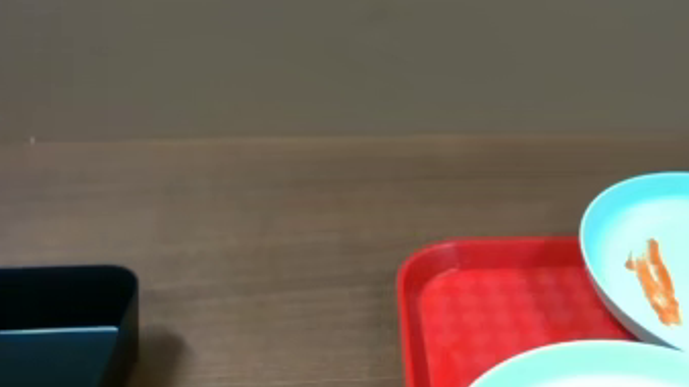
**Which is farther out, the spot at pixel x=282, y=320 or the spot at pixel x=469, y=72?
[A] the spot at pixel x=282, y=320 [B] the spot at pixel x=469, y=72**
[B]

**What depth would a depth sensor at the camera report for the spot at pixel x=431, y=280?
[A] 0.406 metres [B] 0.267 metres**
[A]

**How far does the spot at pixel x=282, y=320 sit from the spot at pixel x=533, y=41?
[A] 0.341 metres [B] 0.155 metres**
[A]

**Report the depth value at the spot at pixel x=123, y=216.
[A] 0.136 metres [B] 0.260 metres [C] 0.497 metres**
[C]

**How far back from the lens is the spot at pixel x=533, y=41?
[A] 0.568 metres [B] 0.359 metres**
[A]

